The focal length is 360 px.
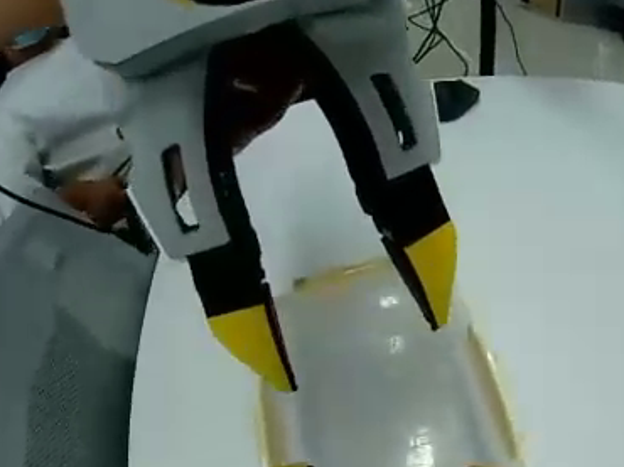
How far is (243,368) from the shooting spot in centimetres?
25.3

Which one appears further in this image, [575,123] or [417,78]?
[575,123]

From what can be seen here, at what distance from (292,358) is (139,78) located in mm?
212

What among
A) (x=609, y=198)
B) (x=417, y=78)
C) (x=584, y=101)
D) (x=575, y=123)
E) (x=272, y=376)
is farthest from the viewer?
(x=584, y=101)

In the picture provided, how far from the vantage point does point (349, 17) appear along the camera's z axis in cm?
9.5

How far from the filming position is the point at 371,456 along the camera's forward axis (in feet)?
0.611

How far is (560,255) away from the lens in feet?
0.790

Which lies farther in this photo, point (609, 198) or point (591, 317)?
point (609, 198)

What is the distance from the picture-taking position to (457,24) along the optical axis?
230.2cm

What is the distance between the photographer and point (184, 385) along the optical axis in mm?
257

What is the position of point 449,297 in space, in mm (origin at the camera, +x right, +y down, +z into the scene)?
(57, 26, 138)

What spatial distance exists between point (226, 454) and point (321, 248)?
18.5 centimetres

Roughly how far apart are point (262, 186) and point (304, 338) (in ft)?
0.650

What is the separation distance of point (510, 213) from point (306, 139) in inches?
10.30

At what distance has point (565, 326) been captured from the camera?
0.202 m

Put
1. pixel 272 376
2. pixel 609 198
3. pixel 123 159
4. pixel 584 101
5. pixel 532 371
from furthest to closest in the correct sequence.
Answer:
1. pixel 123 159
2. pixel 584 101
3. pixel 609 198
4. pixel 532 371
5. pixel 272 376

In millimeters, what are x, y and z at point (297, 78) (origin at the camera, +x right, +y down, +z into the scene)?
(-7, -58, 125)

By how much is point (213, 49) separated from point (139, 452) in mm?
285

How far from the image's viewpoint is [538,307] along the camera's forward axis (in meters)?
0.218

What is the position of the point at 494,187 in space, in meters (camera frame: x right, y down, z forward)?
(0.172, -0.049, 0.308)

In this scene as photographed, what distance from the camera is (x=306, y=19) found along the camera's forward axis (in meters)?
0.094

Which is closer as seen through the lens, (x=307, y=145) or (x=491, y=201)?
(x=491, y=201)

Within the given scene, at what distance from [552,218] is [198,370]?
334 mm
